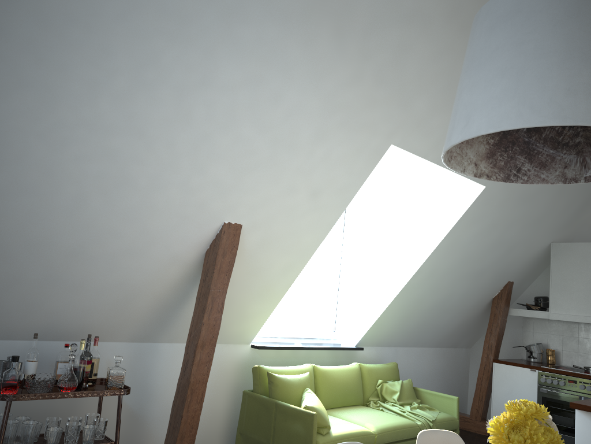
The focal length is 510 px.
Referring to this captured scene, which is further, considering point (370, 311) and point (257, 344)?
point (370, 311)

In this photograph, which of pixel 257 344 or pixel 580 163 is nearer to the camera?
pixel 580 163

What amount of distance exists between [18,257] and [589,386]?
5.43 meters

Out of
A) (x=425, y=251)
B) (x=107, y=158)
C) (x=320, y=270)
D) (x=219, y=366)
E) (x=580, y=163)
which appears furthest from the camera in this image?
(x=320, y=270)

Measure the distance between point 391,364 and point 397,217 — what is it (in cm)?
157

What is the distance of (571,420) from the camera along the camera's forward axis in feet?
17.7

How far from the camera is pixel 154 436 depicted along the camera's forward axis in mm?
3924

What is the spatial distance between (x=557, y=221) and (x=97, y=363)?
16.6ft

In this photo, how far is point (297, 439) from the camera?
372 cm

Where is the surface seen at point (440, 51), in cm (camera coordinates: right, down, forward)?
(96, -113, 341)

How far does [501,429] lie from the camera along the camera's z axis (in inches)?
64.6

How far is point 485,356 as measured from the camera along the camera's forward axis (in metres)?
6.34

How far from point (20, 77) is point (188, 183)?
43.0 inches

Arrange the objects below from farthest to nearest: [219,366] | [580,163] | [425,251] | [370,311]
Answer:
[370,311]
[425,251]
[219,366]
[580,163]

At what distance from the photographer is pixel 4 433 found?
2.78m

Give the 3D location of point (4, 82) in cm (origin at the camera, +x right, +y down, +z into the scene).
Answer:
(-132, -63, 232)

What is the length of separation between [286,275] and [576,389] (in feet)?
11.7

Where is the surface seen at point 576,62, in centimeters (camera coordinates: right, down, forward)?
(80, -45, 145)

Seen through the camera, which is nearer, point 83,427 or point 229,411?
point 83,427

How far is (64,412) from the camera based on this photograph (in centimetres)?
349

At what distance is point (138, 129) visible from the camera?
9.08 feet

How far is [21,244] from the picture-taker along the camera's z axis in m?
2.88

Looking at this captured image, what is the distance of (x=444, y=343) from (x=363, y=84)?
4.38 meters
